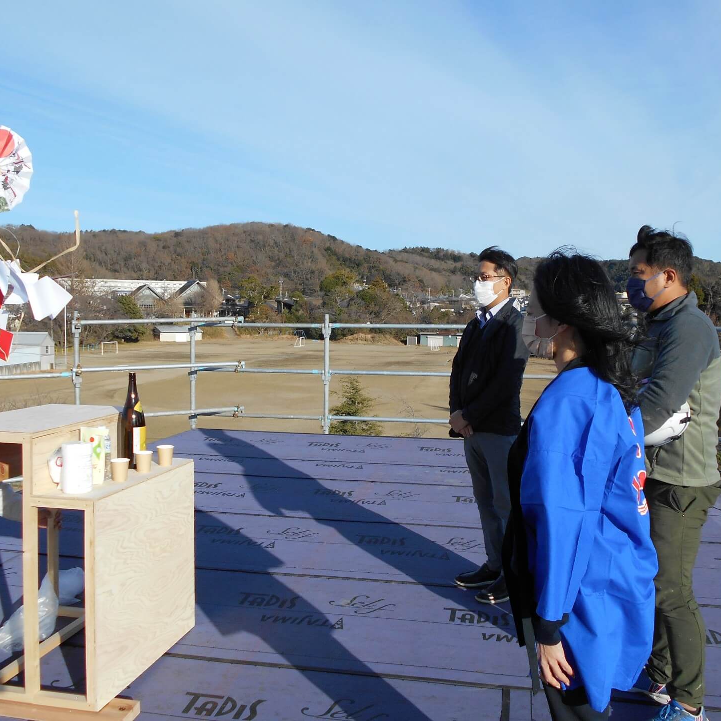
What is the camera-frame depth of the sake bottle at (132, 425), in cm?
205.1
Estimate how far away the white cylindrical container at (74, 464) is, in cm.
170.6
